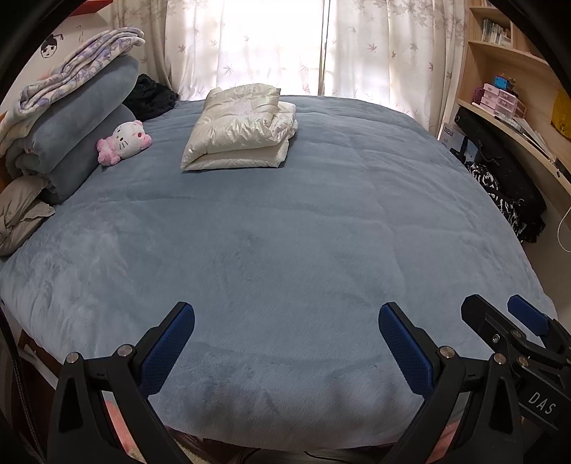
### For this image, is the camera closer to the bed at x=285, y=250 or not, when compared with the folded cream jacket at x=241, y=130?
Yes

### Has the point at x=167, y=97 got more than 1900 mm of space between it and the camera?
No

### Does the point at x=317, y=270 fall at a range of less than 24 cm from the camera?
No

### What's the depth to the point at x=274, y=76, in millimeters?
Approximately 1133 mm

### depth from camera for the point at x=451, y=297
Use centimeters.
Approximately 28.5 cm

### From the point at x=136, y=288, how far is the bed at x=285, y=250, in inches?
Approximately 10.3 in

